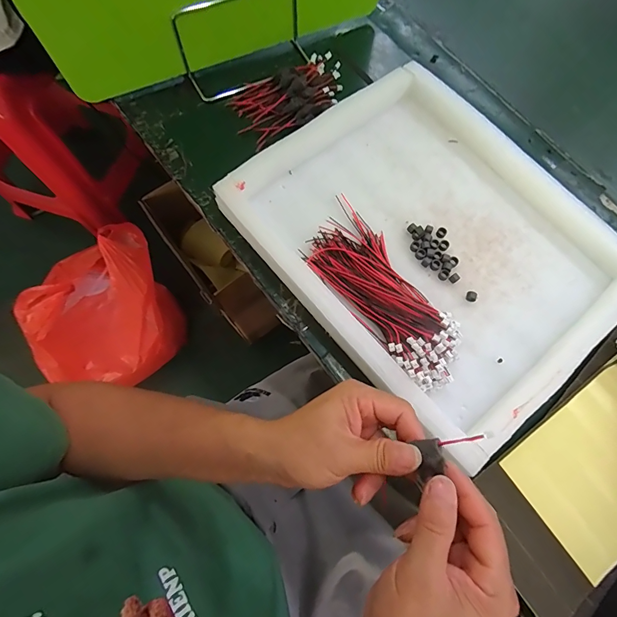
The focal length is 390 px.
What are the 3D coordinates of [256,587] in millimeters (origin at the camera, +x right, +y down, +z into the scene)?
(-44, 251, 349)

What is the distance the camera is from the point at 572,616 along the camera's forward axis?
29.2 centimetres

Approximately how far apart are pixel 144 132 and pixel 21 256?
1.265 m

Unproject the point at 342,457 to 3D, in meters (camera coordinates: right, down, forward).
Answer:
(0.023, 0.096, 0.248)

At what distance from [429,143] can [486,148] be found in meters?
0.065

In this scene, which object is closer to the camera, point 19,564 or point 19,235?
point 19,564

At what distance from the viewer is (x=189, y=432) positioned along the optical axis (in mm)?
292

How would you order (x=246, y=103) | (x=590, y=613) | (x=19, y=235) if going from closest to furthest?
(x=590, y=613) → (x=246, y=103) → (x=19, y=235)

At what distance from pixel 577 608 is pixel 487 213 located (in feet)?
1.211

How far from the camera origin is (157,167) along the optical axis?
105.6 centimetres

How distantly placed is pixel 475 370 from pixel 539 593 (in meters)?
0.186

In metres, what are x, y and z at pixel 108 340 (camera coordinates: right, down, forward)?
(-0.455, 0.073, 0.934)

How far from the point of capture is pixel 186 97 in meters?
0.478

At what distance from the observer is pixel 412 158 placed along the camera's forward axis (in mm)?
428

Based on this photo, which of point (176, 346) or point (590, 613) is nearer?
point (590, 613)

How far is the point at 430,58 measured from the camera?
1.646 ft

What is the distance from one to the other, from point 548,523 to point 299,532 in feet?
0.924

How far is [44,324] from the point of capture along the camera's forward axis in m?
0.805

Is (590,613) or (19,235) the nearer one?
(590,613)

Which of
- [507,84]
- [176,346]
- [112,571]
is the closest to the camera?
[112,571]

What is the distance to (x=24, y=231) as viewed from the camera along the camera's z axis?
141.8 cm

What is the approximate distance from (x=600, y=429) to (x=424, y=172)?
31.5 centimetres

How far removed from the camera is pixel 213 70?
19.29 inches
